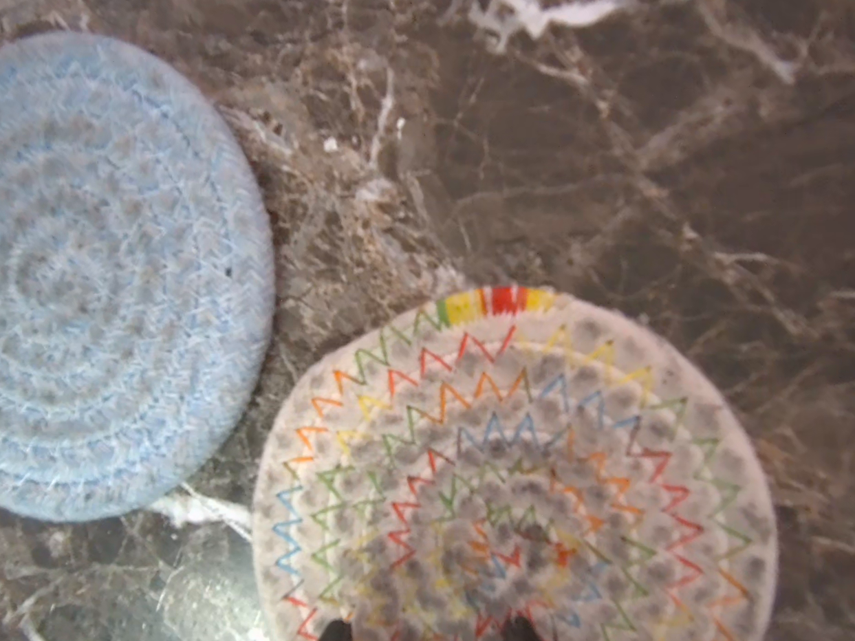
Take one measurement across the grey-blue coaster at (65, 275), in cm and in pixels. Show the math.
Actual span ~ 10.6 cm
Opposite edges: (4, 508), (138, 48)
Span in the image = sqrt((138 - 4)**2 + (508 - 48)**2) = 479 px
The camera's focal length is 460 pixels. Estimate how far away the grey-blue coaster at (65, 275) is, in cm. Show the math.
Distance from the camera = focal length * actual span / span in the image = 460 * 10.6 / 479 = 10.2 cm
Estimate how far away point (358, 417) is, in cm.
10.1
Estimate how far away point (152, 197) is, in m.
0.10
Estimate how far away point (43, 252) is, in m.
0.11
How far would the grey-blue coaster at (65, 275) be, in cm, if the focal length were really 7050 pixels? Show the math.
Distance from the camera = focal length * actual span / span in the image = 7050 * 10.6 / 479 = 156.0 cm
